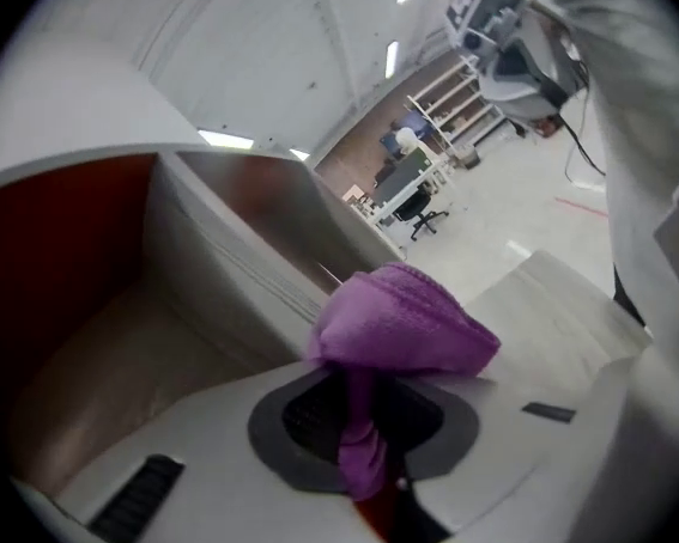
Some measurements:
(1) How much distance separates the camera from point (422, 316) in mm? Just the number.
Solution: 83
(2) How far away from the viewer does point (364, 353) sit in mm? Just the number.
Solution: 86
(3) Which is further into the scene, point (303, 323) or point (396, 355)?
Solution: point (303, 323)
(4) Point (381, 310) is it farther from camera than point (225, 330)?
Solution: Nope
(5) Say how far point (364, 353) is from point (313, 309). Use mm. Just the number.
Solution: 40
(6) how far is it point (422, 316) to point (396, 355)
Use mm. Just the number.
Solution: 23
(7) Please determine how far apart point (225, 330) and point (381, 310) are. Use mm. Just the number.
Solution: 130
(8) Along the viewing direction, how far away is point (313, 309) in mm? Just the number.
Solution: 108
